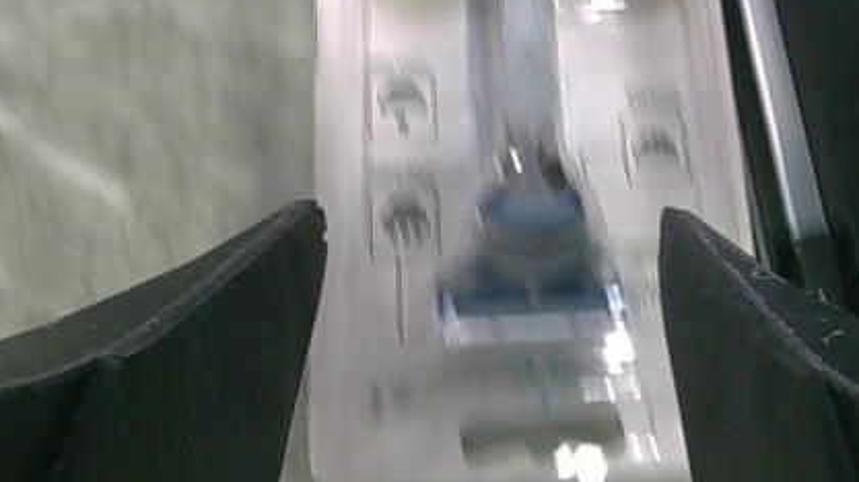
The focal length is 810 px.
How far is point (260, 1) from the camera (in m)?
0.198
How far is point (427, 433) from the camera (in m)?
0.175
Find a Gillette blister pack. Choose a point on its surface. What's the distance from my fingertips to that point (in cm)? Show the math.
Where the fingertips would meet: at (490, 224), depth ≈ 14.9 cm
Gillette blister pack: at (522, 83), depth ≈ 18.8 cm
Forward = object depth - fingertip depth = 18.8 - 14.9 = 3.9 cm
Right of the fingertips ≈ 0.6 cm
Down from the fingertips ≈ -2.8 cm
Total distance = sqrt(forward^2 + right^2 + down^2) = sqrt(3.9^2 + 0.6^2 + (-2.8)^2) = 4.8 cm
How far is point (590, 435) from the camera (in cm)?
17.9
